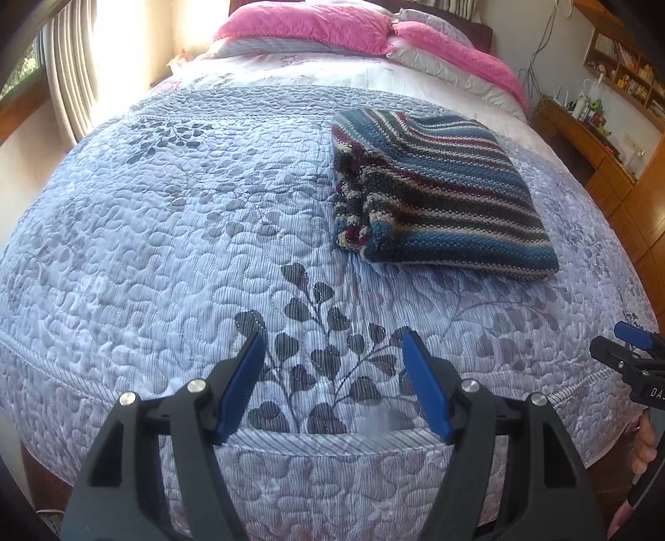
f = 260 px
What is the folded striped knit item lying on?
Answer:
The quilted bedspread
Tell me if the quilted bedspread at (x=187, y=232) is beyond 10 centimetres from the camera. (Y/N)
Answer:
Y
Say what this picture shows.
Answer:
A gripper with blue-tipped jaws is held over a bed that has a folded, striped knit item on it.
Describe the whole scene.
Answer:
This is a bedroom with a large bed covered in a pale quilted spread with a dark leaf pattern, and pink and grey pillows at the far end. A curtain hangs on the left, and wooden furniture with shelves and small items stands on the right. Black gripper jaws with blue pads reach in from the bottom, and part of another similar device and a hand show at the right edge.
